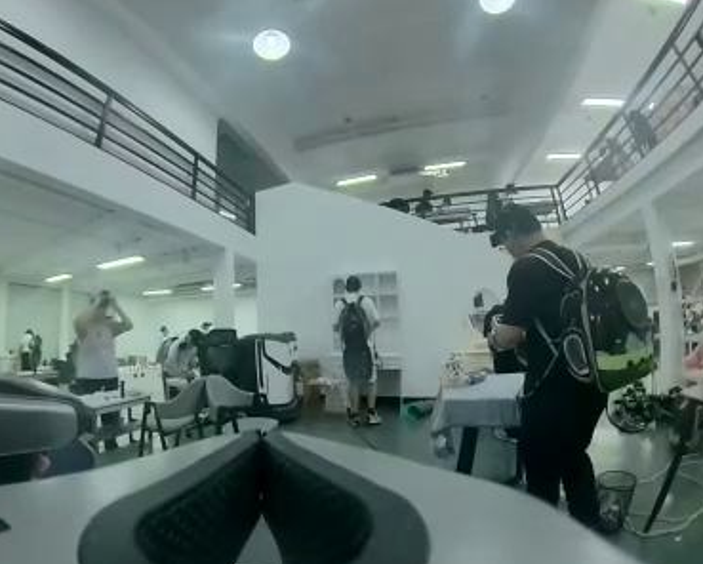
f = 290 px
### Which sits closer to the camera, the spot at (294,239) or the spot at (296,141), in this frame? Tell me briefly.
The spot at (294,239) is closest.

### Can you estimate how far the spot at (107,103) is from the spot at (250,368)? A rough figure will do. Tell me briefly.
About 4.1 metres.

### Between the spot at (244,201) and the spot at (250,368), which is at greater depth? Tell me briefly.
I'd go with the spot at (244,201).

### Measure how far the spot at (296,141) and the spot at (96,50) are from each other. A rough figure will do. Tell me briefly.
My estimate is 5.9 metres.

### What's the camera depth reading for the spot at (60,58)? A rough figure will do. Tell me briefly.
About 1.7 metres.

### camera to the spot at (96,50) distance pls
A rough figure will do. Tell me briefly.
Somewhere near 2.3 metres.

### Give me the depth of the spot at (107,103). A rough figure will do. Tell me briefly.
2.4 metres or so.

